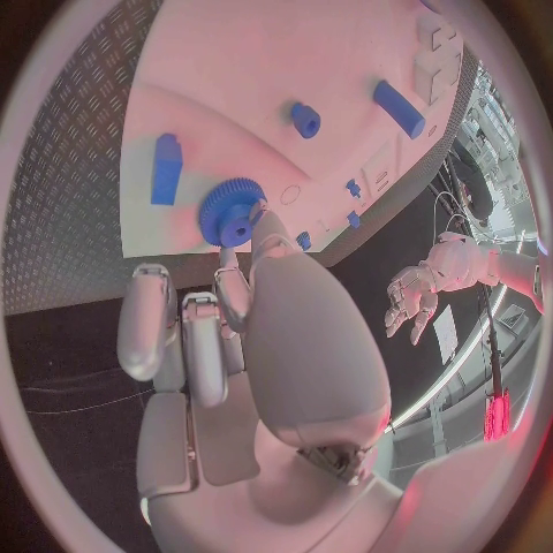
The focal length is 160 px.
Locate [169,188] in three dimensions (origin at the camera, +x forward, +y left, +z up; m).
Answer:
(0.060, 0.048, 0.033)

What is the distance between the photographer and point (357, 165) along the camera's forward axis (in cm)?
15.6

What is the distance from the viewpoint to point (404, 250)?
0.704 meters

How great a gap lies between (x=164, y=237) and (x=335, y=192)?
206mm

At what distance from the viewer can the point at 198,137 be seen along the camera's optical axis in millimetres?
66

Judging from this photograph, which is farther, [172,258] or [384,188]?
[384,188]

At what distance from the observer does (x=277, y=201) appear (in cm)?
15.2

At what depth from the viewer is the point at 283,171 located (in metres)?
0.121

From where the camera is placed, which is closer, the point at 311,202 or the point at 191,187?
the point at 191,187

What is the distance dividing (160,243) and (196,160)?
2.65 inches

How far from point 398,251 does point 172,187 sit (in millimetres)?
1037

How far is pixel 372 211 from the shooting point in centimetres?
33.5

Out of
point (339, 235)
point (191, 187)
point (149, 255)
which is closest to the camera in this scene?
point (191, 187)

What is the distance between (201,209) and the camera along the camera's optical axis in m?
0.108

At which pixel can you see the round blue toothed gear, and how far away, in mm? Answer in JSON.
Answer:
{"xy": [230, 214], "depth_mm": 111}

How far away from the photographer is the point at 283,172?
0.403 feet

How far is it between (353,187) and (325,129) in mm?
122

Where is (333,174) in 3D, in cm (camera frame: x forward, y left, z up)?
(15.3, -7.1, 9.2)
